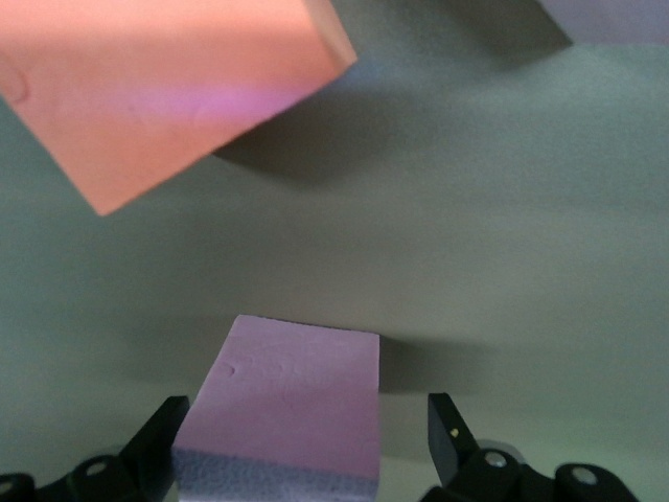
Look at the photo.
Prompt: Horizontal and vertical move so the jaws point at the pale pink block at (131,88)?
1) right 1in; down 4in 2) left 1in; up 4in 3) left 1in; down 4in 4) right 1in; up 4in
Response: 2)

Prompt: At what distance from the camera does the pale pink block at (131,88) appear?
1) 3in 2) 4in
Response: 1)

